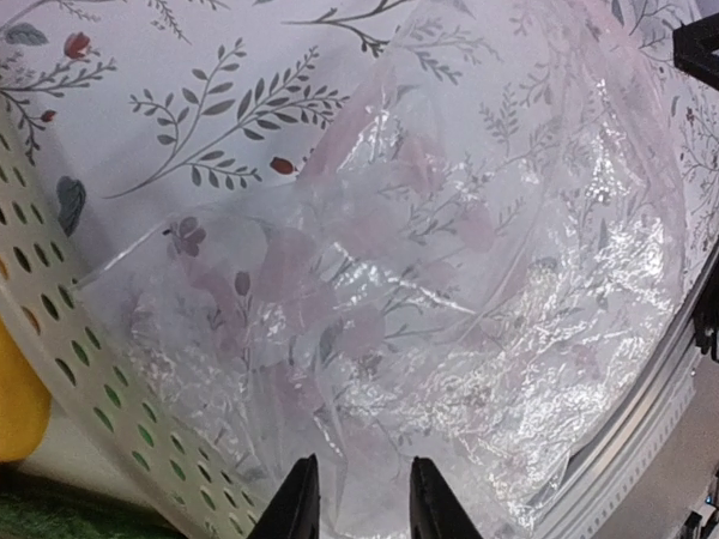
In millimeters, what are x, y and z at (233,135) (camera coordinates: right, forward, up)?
(-50, 149, 52)

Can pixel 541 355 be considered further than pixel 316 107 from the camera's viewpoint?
Yes

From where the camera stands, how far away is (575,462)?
26.4 cm

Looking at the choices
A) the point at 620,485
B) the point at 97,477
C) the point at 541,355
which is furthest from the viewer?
the point at 620,485

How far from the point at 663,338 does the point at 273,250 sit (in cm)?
33.7

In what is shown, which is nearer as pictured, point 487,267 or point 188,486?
point 188,486

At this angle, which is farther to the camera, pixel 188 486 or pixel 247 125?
pixel 247 125

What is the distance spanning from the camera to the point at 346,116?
16.4 centimetres

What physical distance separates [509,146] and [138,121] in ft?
0.57

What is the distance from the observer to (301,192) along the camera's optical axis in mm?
162

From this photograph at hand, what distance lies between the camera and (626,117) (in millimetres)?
234

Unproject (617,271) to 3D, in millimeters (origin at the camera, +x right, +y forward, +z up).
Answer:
(180, 246, -1)

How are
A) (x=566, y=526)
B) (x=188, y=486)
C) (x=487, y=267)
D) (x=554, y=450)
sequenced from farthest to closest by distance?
(x=566, y=526) > (x=554, y=450) > (x=487, y=267) > (x=188, y=486)

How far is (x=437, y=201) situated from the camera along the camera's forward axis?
186mm

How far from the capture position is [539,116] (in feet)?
0.67

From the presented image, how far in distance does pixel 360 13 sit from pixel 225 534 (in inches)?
8.07

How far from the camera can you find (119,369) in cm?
10.9

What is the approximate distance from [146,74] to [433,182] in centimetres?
13.3

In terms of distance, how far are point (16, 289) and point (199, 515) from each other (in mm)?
73

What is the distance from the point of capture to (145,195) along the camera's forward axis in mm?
140

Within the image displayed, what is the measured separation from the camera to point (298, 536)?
0.211 ft

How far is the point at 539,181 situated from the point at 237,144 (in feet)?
0.52

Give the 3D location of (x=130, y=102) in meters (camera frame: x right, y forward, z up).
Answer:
(-0.089, 0.132, 0.064)
